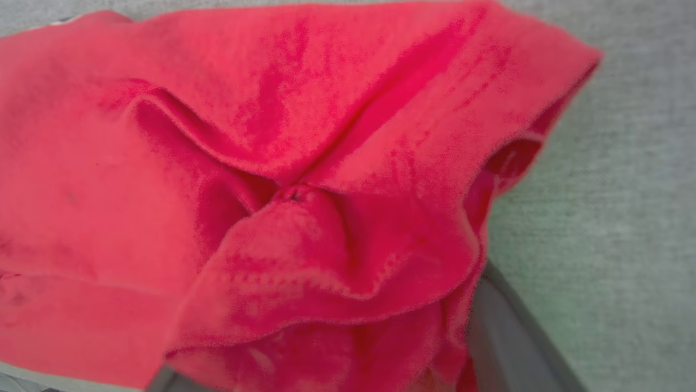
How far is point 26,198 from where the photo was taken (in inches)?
5.07

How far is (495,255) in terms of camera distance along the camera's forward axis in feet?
0.301

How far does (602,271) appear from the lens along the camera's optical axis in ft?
0.278

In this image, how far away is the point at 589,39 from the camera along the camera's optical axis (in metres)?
0.073

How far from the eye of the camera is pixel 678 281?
0.080 m

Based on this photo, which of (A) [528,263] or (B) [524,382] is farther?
(A) [528,263]

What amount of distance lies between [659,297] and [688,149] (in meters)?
0.041

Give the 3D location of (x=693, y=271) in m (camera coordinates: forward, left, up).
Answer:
(0.078, -0.092, -0.020)

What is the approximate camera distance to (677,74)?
2.75 inches

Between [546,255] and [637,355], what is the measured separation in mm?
41

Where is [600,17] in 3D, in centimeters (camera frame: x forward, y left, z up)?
(7.2, -6.1, 4.3)

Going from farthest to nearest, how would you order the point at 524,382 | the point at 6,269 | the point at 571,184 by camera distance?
the point at 6,269 > the point at 571,184 > the point at 524,382

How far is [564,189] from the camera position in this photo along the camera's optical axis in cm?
8.2

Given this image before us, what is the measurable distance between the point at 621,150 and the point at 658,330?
53 millimetres

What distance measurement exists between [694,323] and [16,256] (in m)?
0.240

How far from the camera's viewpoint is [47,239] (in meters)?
0.130

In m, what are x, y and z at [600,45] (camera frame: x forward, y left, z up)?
(0.073, -0.061, 0.036)

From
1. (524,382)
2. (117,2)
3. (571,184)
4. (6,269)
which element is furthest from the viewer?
(6,269)

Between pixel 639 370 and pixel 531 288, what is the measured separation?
0.040 meters

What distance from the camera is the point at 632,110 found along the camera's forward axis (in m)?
0.074

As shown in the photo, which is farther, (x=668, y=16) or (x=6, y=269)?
(x=6, y=269)

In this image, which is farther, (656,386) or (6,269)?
(6,269)

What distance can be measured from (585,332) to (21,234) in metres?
0.211
